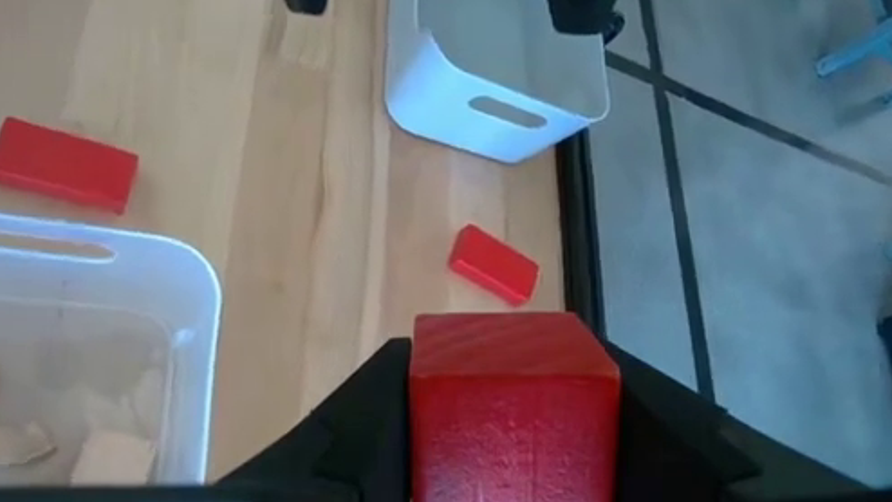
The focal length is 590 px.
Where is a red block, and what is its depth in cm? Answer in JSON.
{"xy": [513, 374], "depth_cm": 8.5}
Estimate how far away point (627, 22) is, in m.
2.060
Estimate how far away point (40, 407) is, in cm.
26.5
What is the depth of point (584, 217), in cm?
45.1
